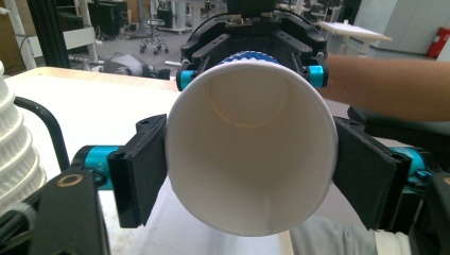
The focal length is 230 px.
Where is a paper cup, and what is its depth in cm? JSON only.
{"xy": [252, 135], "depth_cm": 14.7}
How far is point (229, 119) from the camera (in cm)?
15.2
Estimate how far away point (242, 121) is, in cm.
15.5
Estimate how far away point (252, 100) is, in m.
0.144
